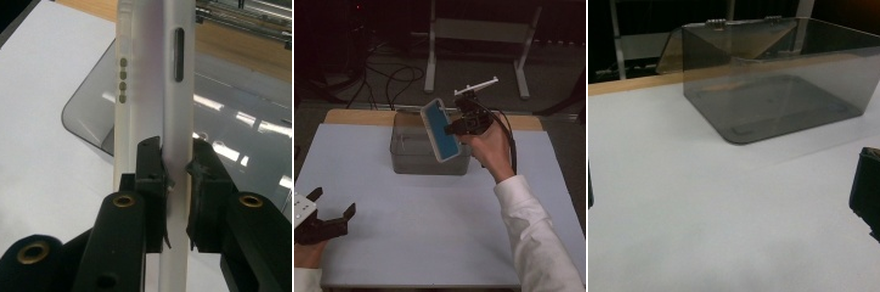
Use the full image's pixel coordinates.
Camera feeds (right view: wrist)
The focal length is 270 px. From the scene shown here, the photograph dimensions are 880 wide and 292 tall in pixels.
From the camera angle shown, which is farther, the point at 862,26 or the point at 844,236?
the point at 862,26

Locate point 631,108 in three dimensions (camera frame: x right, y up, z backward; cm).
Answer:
(-14.4, 5.2, -35.4)

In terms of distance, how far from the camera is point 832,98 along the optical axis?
34.3 cm

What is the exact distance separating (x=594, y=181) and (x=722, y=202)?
0.122 metres

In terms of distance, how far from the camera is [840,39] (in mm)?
413

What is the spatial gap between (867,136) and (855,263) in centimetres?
19.5

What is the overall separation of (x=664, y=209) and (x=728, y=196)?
5.9cm

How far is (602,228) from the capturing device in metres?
0.198

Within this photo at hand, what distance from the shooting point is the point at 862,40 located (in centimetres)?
38.6

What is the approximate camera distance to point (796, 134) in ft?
1.121

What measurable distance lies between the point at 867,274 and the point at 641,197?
18.3cm

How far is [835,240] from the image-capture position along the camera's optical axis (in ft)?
0.721

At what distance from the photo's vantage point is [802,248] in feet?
0.686

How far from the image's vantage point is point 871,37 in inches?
14.75

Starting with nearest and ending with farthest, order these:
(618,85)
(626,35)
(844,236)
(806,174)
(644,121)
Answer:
(844,236), (806,174), (644,121), (618,85), (626,35)

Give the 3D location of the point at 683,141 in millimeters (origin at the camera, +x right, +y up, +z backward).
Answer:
(-60, 5, -305)

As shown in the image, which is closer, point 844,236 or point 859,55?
point 844,236
